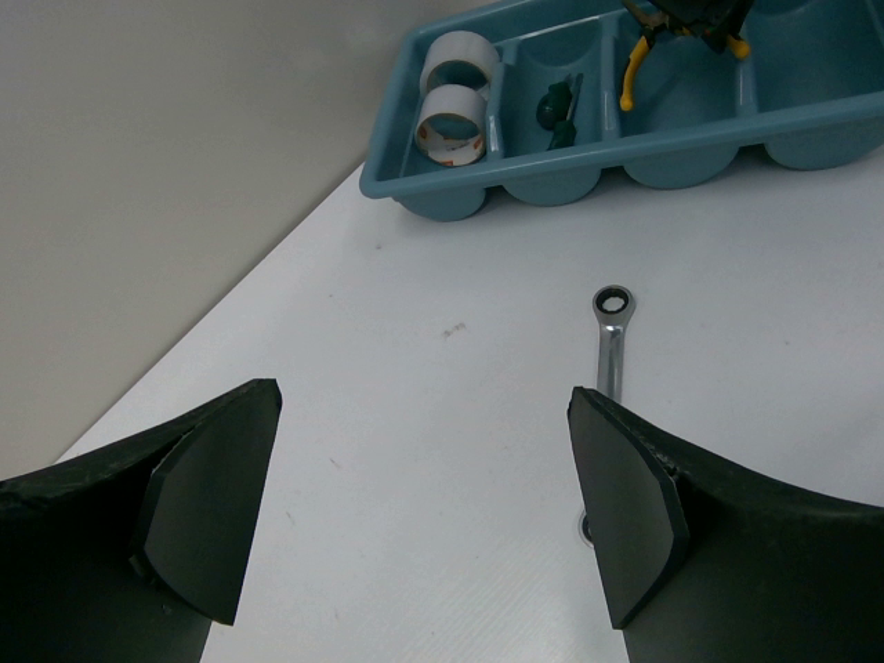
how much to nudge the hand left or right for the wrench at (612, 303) Around 16.1 centimeters to the right.
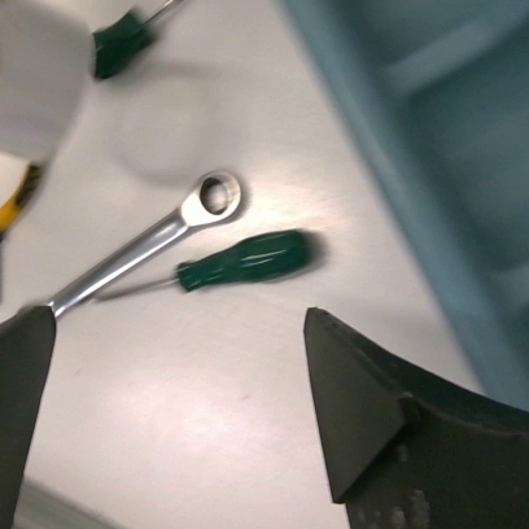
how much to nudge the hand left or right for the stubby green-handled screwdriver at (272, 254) Around 5.3 centimeters to the right.
